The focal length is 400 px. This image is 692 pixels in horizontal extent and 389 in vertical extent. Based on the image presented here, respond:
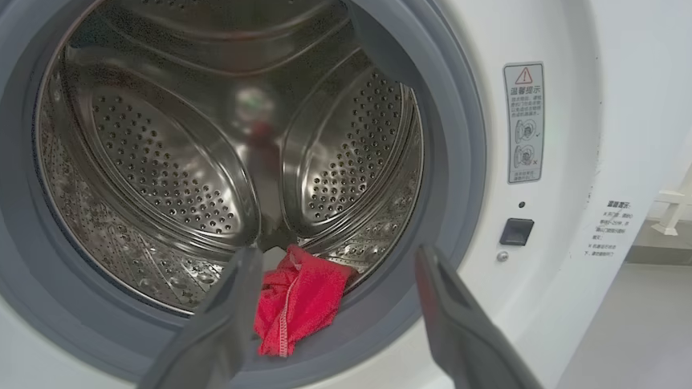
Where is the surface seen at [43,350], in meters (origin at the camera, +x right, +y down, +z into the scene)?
(-0.207, 0.108, 0.256)

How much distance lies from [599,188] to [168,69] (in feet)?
1.592

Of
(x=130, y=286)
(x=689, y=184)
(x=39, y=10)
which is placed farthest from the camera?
(x=689, y=184)

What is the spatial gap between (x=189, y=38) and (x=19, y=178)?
30.0 centimetres

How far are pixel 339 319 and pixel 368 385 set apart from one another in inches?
2.41

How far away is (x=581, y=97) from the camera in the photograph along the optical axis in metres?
0.247

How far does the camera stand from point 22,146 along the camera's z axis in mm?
230

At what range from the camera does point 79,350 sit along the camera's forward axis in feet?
0.854

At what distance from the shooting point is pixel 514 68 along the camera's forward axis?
0.239 metres

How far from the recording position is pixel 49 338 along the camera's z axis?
25.0cm

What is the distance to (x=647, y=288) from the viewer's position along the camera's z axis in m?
1.170

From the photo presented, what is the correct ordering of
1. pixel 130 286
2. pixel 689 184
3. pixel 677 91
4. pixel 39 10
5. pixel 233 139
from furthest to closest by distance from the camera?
1. pixel 689 184
2. pixel 233 139
3. pixel 130 286
4. pixel 677 91
5. pixel 39 10

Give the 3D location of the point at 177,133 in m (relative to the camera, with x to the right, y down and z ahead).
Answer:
(-0.236, -0.085, 0.541)

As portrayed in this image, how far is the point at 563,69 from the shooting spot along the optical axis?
24.2 centimetres

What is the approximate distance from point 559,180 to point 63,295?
1.162ft

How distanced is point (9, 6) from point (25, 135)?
8.9cm

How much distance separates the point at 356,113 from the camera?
1.771 feet

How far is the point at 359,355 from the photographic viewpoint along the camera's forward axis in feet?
1.037

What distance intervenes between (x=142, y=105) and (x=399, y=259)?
398 millimetres

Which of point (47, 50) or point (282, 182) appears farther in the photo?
point (282, 182)

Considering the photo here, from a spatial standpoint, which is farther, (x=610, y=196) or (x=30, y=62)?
(x=610, y=196)

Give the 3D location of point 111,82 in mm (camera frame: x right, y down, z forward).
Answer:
(-293, -141, 476)

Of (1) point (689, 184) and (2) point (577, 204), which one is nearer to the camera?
(2) point (577, 204)
